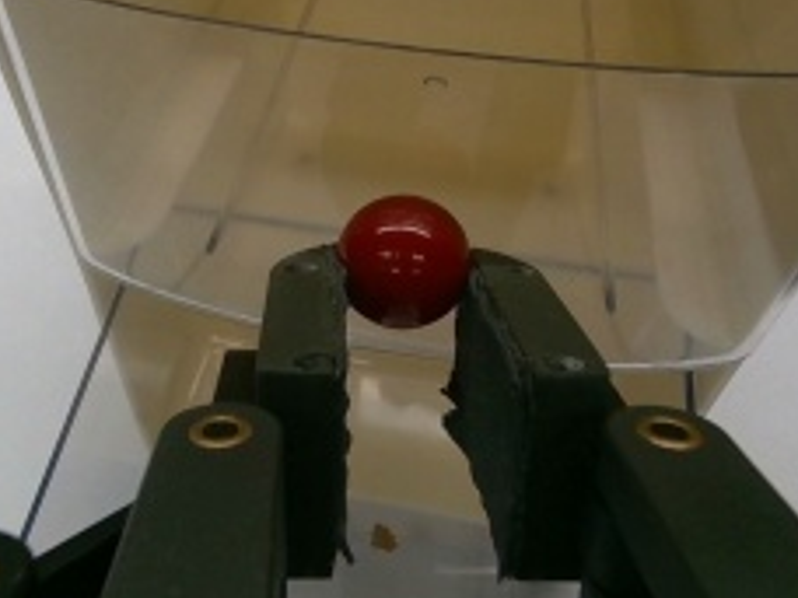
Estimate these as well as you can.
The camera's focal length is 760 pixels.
### Find the true width of the red ball knob. A rough figure will do.
2 cm

### What's the z-distance of the red ball knob from the camera?
A: 1 cm
B: 2 cm
C: 5 cm
D: 10 cm
D

